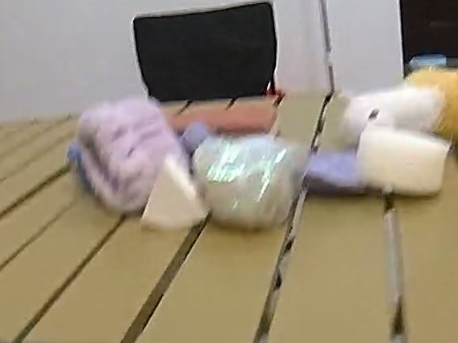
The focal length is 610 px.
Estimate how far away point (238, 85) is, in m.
1.45
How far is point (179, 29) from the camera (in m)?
1.43
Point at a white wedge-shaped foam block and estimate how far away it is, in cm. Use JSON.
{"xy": [172, 204], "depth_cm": 38.0}
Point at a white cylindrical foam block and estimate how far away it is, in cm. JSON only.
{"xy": [400, 160], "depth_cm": 38.2}
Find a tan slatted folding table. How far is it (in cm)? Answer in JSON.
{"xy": [347, 282], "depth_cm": 29.9}
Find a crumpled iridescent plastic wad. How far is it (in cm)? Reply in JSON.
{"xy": [250, 180], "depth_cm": 35.1}
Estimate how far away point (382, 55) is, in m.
1.83
